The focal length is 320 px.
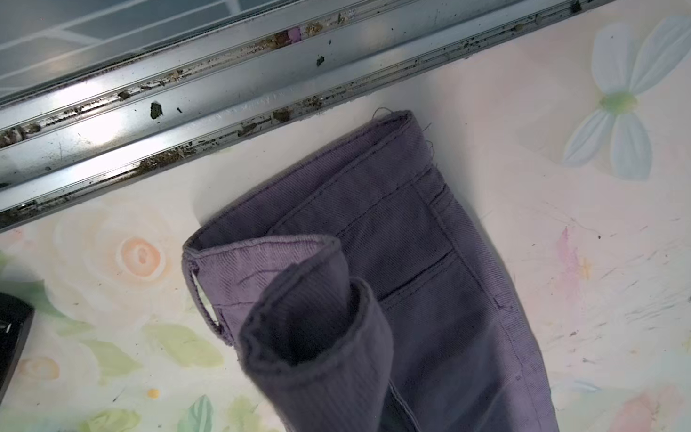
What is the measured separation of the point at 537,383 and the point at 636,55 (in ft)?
0.904

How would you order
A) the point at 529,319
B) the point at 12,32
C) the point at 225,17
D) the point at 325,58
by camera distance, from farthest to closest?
the point at 529,319 > the point at 325,58 > the point at 225,17 > the point at 12,32

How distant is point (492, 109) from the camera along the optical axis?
211 mm

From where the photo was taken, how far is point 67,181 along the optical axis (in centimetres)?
18.4

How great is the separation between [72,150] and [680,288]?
1.760 ft

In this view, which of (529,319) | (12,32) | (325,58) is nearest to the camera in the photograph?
(12,32)

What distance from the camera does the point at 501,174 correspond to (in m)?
0.229

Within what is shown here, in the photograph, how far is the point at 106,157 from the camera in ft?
0.621

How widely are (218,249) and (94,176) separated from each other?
8.4cm

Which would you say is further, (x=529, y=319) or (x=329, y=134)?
(x=529, y=319)

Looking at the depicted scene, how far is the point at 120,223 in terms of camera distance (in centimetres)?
18.0

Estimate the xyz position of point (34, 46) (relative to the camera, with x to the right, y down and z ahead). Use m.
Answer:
(-0.118, -0.060, 0.121)

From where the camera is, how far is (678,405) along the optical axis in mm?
412

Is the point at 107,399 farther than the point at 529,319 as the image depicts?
No

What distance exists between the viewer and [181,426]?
9.32 inches

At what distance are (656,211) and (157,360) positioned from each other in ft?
1.363

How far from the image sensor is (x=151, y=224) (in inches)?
7.28

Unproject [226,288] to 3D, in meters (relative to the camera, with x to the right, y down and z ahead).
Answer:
(-0.074, 0.042, 0.195)

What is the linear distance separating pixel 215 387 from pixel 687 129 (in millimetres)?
410

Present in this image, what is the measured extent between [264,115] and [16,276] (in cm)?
16.3

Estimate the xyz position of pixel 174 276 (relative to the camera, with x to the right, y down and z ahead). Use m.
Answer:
(-0.107, 0.036, 0.197)

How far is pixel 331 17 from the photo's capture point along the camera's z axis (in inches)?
8.13
